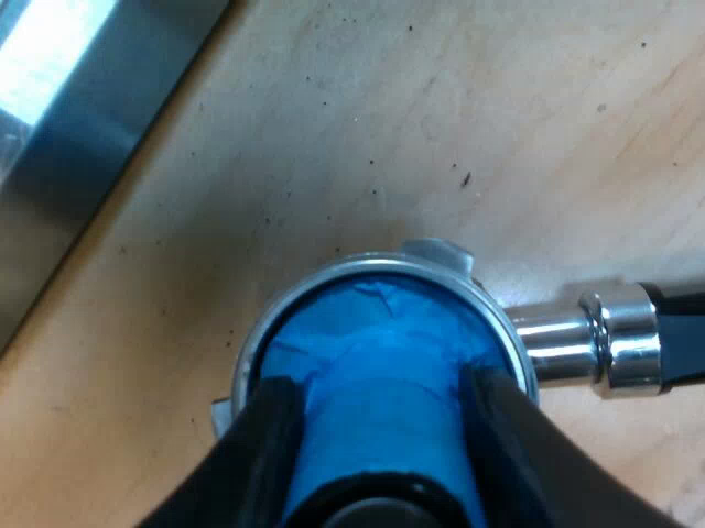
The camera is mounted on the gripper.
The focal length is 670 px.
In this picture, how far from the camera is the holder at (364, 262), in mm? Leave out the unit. 128
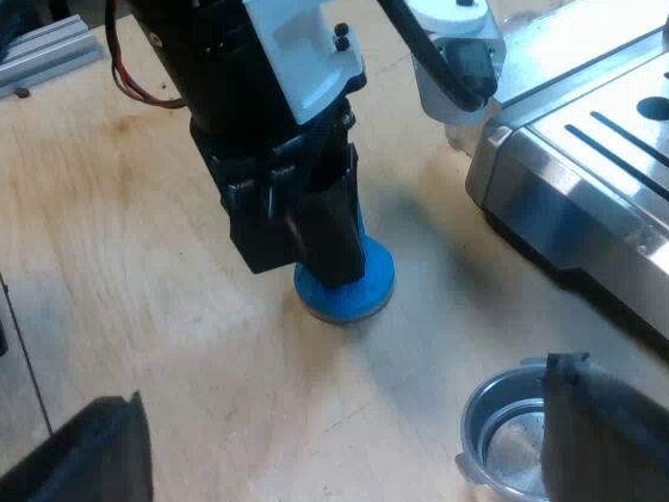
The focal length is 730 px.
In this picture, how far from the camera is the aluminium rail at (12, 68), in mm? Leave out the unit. 530
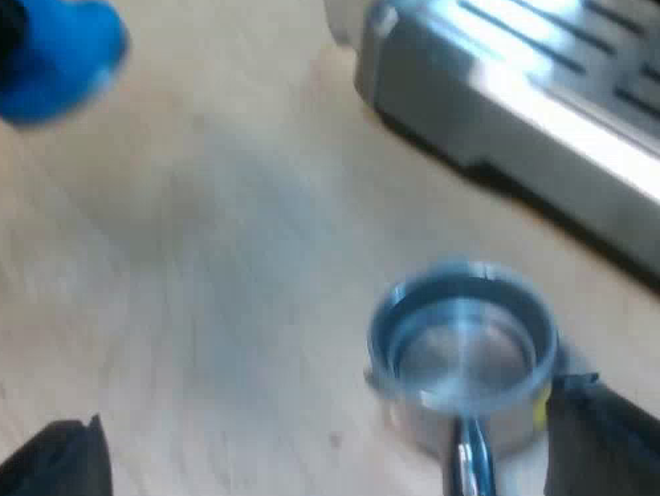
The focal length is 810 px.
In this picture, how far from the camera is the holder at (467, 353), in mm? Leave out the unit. 275
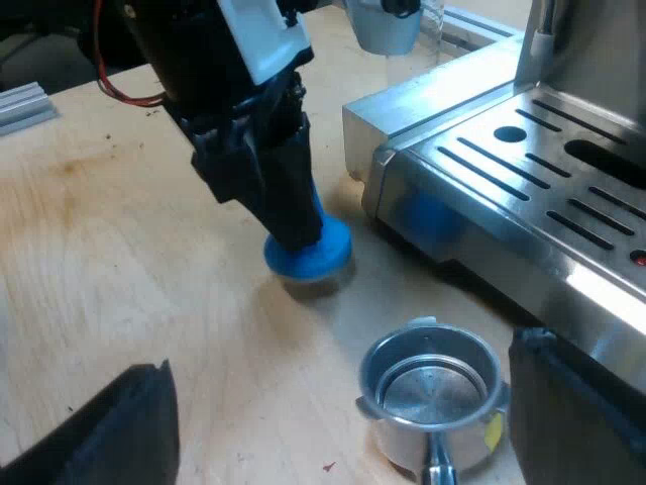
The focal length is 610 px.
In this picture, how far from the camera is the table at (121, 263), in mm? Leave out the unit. 389
